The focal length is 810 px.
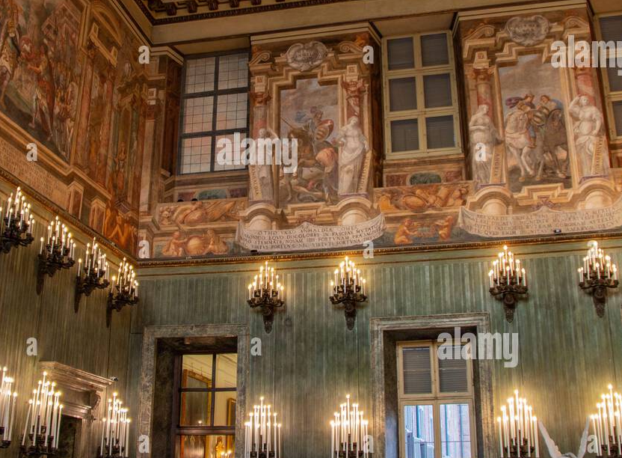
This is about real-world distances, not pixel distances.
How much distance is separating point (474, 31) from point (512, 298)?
4971 millimetres

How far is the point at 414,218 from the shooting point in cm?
1354

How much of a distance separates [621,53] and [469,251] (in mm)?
4714

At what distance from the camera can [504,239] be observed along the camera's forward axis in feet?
42.9

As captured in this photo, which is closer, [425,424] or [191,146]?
[425,424]

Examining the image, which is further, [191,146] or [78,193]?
[191,146]

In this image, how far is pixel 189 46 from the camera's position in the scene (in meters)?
15.8

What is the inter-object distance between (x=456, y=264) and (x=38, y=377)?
6.57 m

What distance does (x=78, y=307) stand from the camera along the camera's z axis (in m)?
12.0

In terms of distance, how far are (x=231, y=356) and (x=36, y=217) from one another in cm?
498

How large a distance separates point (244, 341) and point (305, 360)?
1.05 metres

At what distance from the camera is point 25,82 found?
1110 cm

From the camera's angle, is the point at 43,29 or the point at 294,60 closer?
the point at 43,29

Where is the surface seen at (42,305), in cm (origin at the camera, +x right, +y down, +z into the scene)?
(-367, 105, 1100)

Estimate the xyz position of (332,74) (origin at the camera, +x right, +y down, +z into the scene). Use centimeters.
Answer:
(39, -281, 1475)

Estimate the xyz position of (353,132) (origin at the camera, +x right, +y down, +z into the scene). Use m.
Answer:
(0.75, -1.69, 14.21)

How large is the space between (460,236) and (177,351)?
515 centimetres

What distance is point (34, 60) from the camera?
1138 cm

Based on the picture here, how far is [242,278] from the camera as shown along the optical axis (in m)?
13.7

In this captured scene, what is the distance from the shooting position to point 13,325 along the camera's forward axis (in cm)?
1030

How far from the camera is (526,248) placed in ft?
42.7
